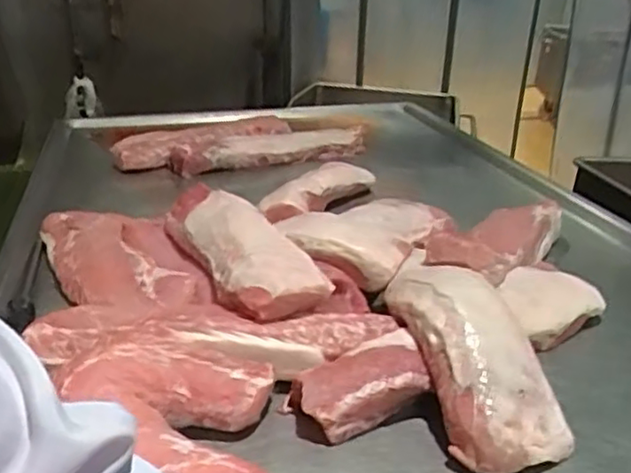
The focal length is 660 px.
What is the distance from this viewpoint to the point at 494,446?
2.239ft

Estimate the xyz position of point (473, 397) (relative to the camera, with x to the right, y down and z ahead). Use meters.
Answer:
(0.170, 0.173, 0.709)

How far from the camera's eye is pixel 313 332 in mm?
828

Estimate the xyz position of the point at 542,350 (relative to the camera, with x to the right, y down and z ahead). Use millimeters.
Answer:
(321, 161, 930)

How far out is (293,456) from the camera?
72.7 cm

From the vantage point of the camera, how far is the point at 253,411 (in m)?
0.754

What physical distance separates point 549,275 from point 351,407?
0.455 m

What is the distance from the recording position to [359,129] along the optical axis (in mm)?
1804

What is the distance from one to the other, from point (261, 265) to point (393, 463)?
0.990ft

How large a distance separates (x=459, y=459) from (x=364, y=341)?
0.616ft

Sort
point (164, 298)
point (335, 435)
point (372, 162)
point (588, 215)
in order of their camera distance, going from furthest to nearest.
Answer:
point (372, 162) > point (588, 215) > point (164, 298) > point (335, 435)

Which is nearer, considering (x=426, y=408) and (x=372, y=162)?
(x=426, y=408)

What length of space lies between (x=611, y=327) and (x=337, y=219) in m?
0.464

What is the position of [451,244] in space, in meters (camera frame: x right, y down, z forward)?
(0.200, 0.012, 0.967)

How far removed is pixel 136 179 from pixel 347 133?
1.957 ft

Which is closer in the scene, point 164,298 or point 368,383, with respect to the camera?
point 368,383

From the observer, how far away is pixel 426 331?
0.782m

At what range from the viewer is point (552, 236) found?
4.016 ft

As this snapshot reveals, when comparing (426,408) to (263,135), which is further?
(263,135)

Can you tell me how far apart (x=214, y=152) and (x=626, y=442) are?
105.2cm

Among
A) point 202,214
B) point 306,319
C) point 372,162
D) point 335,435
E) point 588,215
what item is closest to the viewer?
point 335,435

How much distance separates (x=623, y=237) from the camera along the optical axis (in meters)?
1.342

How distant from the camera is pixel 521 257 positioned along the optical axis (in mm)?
1102
